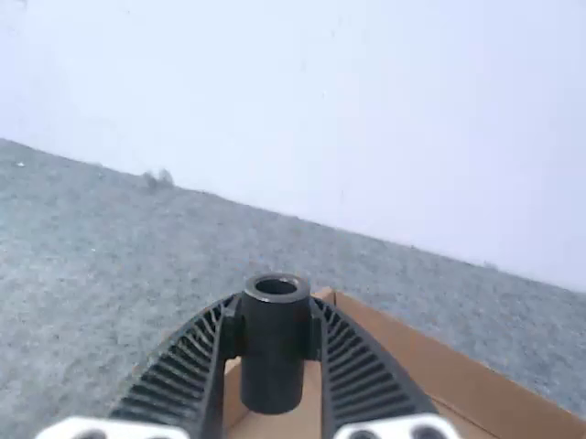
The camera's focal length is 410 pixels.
Query: What's the straight distance from the spot at pixel (148, 217) over to the sleeve at (274, 365) (cm)? Roughly is fine.
Result: 34 centimetres
Query: The spot at pixel (81, 88) and the spot at pixel (40, 139): distance (cm)? Roughly is fine.
Result: 12 centimetres
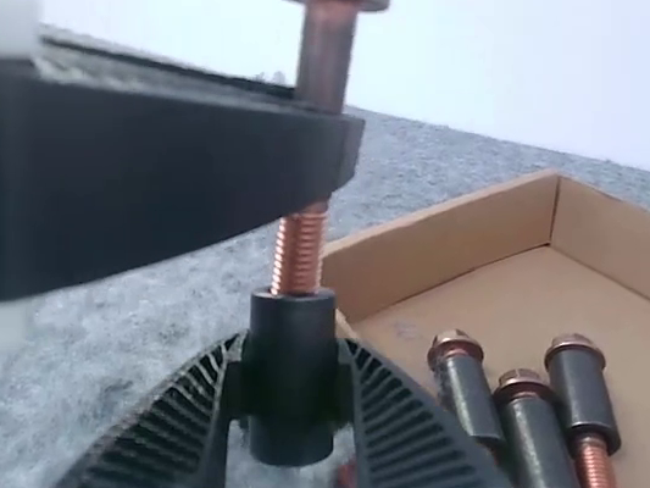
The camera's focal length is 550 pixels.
Query: What's the straight distance from the spot at pixel (599, 21) over to the sleeve at (290, 395) (cm)? Roughly is fine.
Result: 35 centimetres
Query: The spot at pixel (60, 423) and the spot at pixel (88, 122): distance (cm)? Roughly is fine.
Result: 17 centimetres
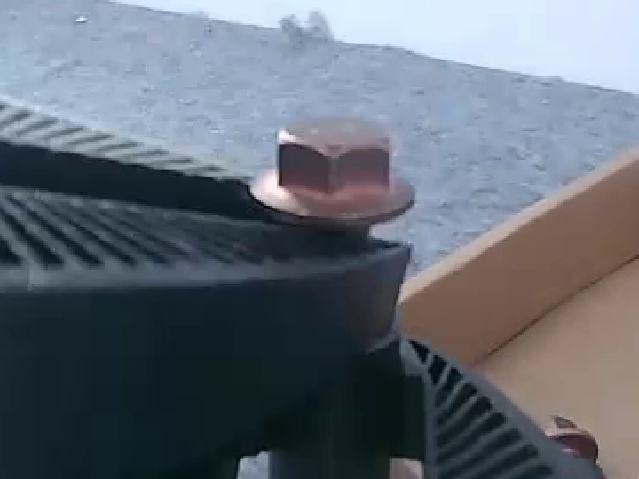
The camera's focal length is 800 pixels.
Query: What's the straight distance from the spot at pixel (281, 478) over to the black sleeve at (336, 471) (cm)? Roughly is fine.
Result: 1 centimetre
Query: The spot at pixel (524, 57) and the spot at pixel (597, 0): distance (cm)? Roughly is fine.
Result: 6 centimetres
